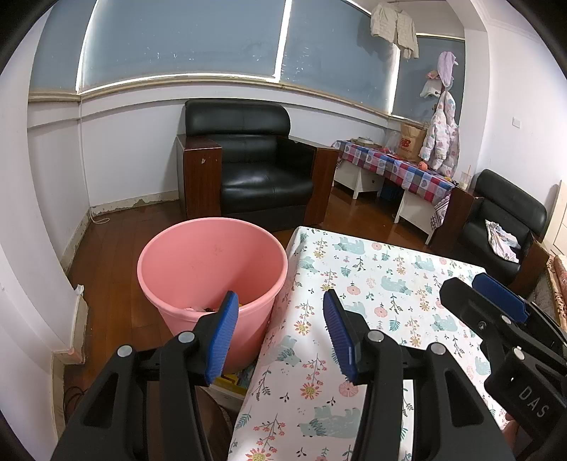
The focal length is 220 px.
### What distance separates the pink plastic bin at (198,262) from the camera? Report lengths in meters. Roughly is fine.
0.41m.

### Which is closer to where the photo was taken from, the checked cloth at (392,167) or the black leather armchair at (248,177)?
The black leather armchair.

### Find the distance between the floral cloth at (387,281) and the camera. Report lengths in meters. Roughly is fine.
0.36m.

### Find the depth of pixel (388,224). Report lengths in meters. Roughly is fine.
1.74m.

